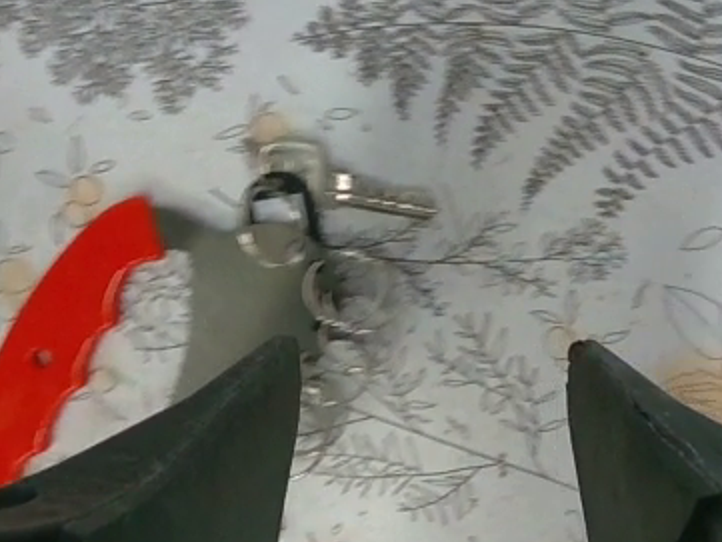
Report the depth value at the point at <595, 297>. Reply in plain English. Roughly 8.5 inches from the viewpoint.
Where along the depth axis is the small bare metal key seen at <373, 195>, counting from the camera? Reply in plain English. The camera is 9.0 inches from the small bare metal key seen at <373, 195>.
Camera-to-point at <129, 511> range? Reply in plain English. I'd estimate 2.9 inches.
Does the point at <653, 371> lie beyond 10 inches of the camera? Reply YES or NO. NO.
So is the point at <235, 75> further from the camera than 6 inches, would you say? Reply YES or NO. YES.
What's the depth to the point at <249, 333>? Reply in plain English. The depth is 9.4 inches.
